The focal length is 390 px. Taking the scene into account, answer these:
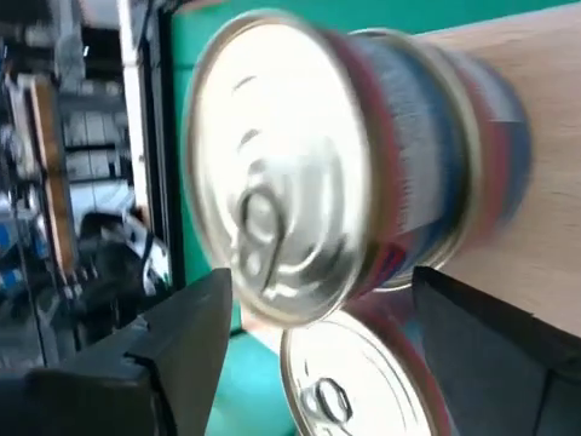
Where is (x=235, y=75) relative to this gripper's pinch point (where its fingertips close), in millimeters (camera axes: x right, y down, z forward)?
(-25, -58, 1)

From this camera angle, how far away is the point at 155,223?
0.54 m

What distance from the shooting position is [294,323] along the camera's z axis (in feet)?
0.34

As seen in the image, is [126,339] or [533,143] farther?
[533,143]

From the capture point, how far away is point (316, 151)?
0.09m

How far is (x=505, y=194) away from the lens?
12.2 cm

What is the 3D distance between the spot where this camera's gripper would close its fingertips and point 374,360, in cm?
5.4

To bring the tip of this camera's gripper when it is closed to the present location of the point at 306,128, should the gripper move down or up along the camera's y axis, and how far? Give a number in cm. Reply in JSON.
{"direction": "up", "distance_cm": 3.9}

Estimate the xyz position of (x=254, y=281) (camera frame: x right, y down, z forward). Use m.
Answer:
(-0.010, 0.018, 0.110)

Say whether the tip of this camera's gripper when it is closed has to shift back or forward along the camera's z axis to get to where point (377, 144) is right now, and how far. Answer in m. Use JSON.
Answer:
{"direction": "back", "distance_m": 0.024}

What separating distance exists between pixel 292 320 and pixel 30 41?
3.70m

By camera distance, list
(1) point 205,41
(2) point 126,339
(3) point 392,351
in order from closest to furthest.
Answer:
(2) point 126,339 → (3) point 392,351 → (1) point 205,41

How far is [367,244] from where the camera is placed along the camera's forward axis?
0.09m

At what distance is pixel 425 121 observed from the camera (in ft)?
0.32

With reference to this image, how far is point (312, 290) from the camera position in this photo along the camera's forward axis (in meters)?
0.10

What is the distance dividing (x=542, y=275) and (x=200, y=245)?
398 millimetres

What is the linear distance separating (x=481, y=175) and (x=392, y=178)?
0.123 ft

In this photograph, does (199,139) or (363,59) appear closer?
(363,59)

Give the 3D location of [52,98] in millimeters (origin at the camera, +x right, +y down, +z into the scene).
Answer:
(-887, -445, 1444)

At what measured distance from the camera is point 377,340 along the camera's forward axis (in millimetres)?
142

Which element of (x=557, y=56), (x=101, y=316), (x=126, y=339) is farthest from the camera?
(x=101, y=316)

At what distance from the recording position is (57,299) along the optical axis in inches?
18.58

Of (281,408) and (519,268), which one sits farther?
(281,408)

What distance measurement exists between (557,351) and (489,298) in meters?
0.02

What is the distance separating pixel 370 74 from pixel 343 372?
0.12 m

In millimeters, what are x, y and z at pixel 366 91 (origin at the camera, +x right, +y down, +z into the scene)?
(17, -28, 87)

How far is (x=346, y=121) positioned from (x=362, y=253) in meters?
0.03
